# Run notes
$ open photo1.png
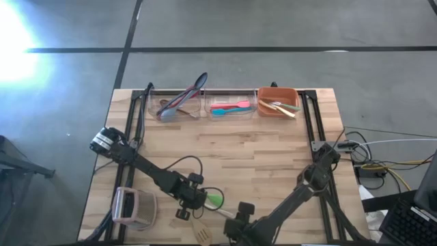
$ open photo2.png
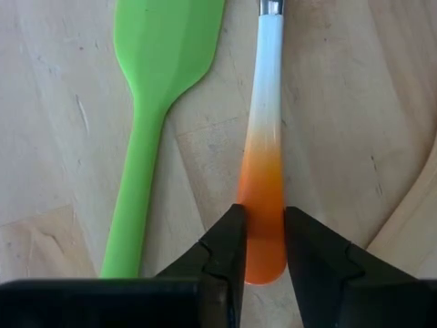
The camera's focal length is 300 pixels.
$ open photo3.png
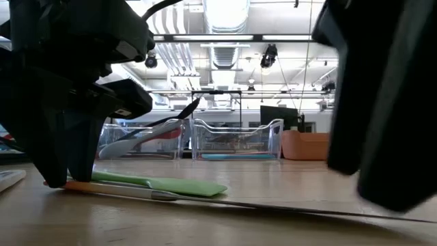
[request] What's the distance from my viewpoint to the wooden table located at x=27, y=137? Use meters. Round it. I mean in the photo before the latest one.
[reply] Roughly 0.10 meters.
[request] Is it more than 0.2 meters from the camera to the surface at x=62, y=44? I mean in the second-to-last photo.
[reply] No.
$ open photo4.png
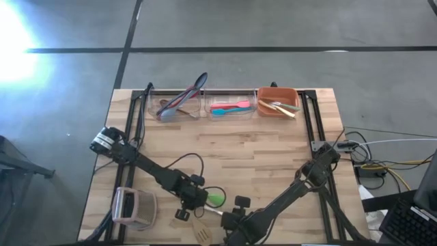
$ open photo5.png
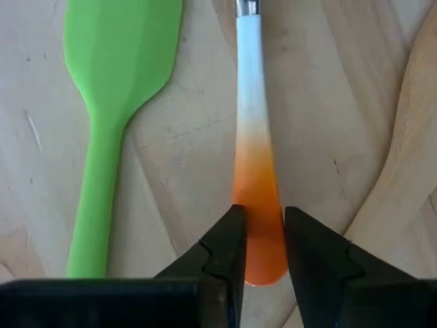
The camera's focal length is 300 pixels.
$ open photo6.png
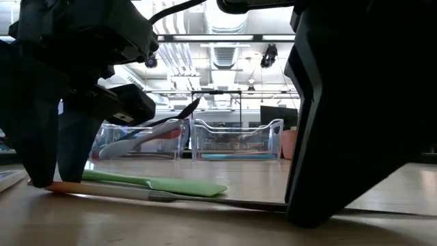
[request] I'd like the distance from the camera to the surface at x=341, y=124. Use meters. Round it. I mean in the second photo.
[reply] Roughly 0.10 meters.
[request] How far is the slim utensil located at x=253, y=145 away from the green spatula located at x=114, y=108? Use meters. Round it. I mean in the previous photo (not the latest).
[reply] Roughly 0.04 meters.
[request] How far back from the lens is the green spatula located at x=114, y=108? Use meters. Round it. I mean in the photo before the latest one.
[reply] Roughly 0.09 meters.
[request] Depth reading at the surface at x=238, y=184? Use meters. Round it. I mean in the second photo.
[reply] Roughly 0.10 meters.
